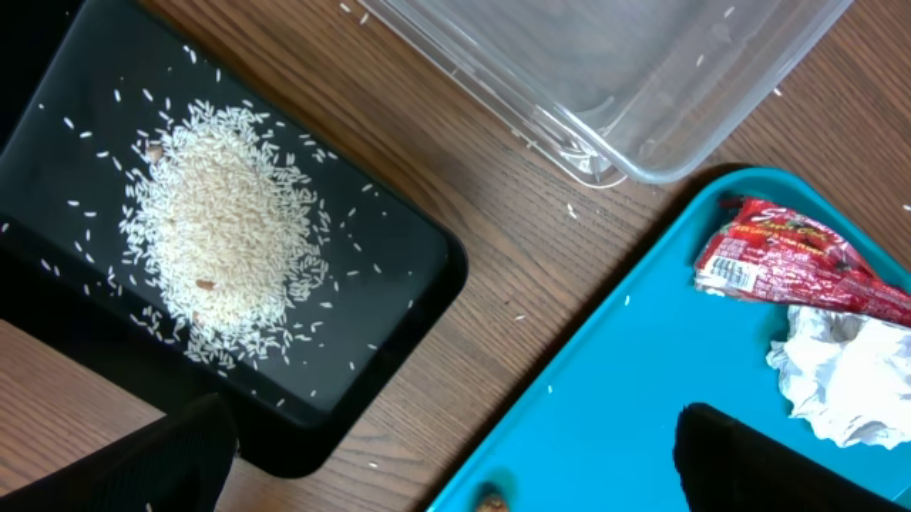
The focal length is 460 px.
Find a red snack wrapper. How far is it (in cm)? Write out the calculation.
Location: (776, 258)
Opposite edges: (801, 303), (814, 221)
Apparent size = √((814 − 801)² + (303 − 221)²) = 83 px
Physical size ≈ 4.9 cm
Distance = focal length × physical size ÷ apparent size = 460 × 4.9 ÷ 83 = 27.2 cm
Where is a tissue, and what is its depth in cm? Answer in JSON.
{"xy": [843, 357], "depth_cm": 27.6}
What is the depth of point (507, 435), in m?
0.321
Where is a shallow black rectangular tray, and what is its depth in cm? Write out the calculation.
Location: (121, 51)
Opposite edges: (101, 373), (288, 118)
Apparent size = √((288 − 101)² + (373 − 118)²) = 316 px
Physical size ≈ 18.9 cm
Distance = focal length × physical size ÷ apparent size = 460 × 18.9 ÷ 316 = 27.5 cm
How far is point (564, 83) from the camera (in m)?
0.267
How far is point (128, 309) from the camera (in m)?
0.289
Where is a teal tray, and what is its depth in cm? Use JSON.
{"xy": [665, 350], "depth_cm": 31.0}
